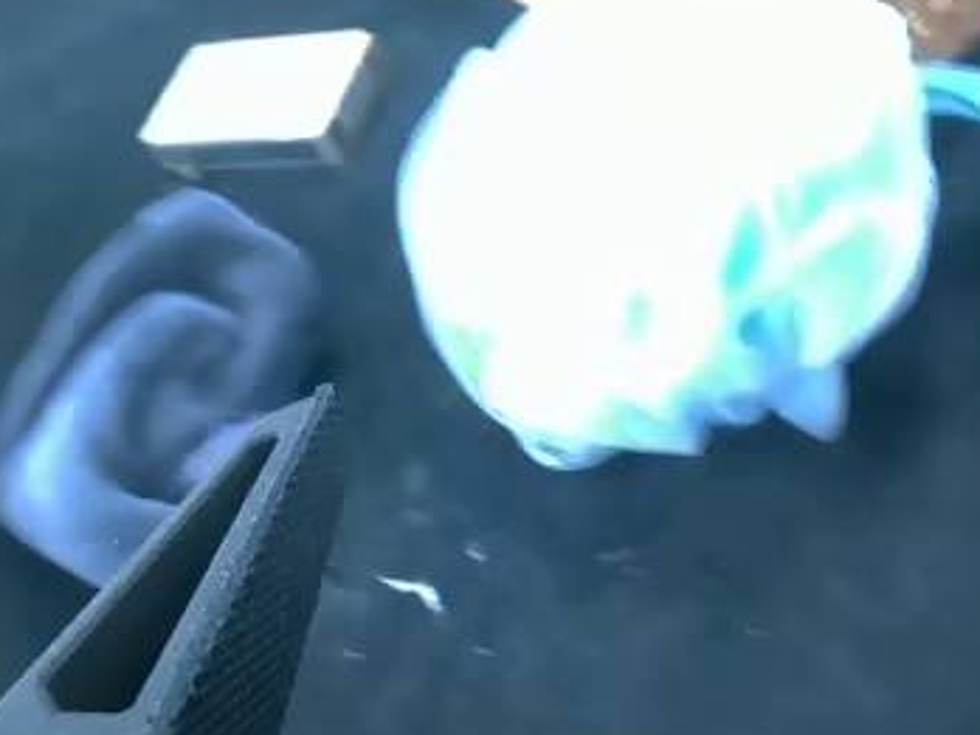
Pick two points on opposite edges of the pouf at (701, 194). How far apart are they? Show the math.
Actual size ≈ 14.3 cm
Endpoints: (483, 406), (892, 11)
Apparent size = sqrt((892 - 483)^2 + (406 - 11)^2) = 569 px
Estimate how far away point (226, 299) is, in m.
0.306
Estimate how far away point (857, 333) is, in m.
0.218
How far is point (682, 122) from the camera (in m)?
0.209
